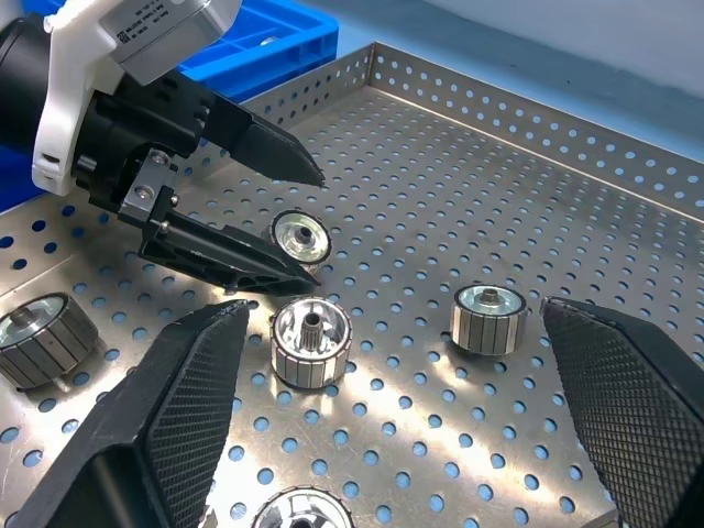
Can you tell if the spot at pixel (x=587, y=284) is closer to the camera than the spot at pixel (x=39, y=310)?
1: Yes
2: No
=> 2
depth of the spot at pixel (x=50, y=120)
1: 81 mm
2: 153 mm
=> 2
Answer this for the image: the spot at pixel (x=304, y=134) closer to the camera than the spot at pixel (x=603, y=391)?
1: No
2: Yes
=> 1
How much distance separates the camera from the spot at pixel (x=381, y=407)?
1: 134 mm
2: 203 mm
3: 88 mm
=> 2
Distance, the spot at pixel (x=50, y=120) to the spot at pixel (x=603, y=391)?
1: 61 mm
2: 324 mm
3: 185 mm
4: 106 mm
=> 3
